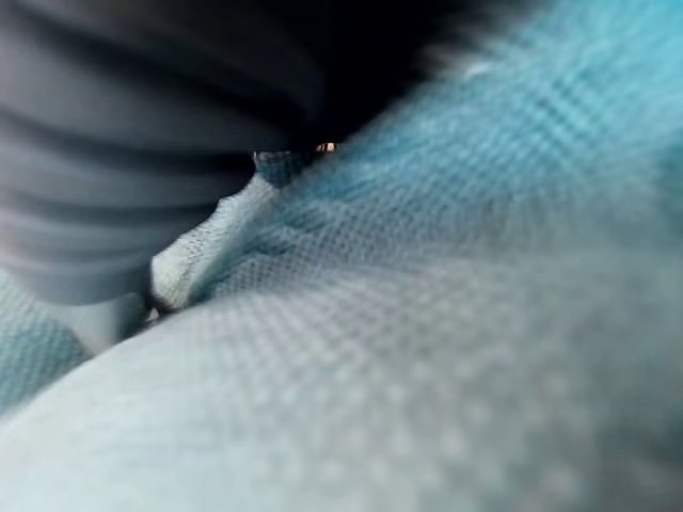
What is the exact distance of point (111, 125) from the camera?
0.06 meters

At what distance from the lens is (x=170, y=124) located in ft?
0.20

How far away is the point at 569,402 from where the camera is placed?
60mm

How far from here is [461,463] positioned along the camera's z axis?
0.135 ft

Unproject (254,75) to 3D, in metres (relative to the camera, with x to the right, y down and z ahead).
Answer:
(-0.017, -0.041, 0.068)

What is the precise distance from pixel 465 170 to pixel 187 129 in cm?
6.2

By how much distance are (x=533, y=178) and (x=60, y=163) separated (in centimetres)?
9.1

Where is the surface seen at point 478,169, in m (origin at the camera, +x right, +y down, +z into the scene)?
(0.034, -0.023, 0.075)

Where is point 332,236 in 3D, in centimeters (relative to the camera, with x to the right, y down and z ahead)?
(0.0, -0.8, 7.4)

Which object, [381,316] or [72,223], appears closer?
[381,316]

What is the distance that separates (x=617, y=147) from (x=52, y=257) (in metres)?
0.12

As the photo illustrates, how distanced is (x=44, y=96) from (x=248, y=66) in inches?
1.40

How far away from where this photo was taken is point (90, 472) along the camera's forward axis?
3.6cm

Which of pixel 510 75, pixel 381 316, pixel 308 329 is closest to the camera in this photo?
pixel 381 316

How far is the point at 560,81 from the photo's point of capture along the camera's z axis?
0.239ft

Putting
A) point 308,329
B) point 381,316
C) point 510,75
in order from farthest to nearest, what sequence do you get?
point 510,75
point 308,329
point 381,316

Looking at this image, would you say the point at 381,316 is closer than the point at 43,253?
Yes

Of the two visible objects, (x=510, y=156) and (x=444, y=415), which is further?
(x=510, y=156)

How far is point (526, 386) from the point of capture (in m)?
0.04

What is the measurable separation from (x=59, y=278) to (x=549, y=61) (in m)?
0.12

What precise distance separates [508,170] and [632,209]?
23 mm

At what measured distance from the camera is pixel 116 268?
0.07 metres

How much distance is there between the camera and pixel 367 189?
0.260ft
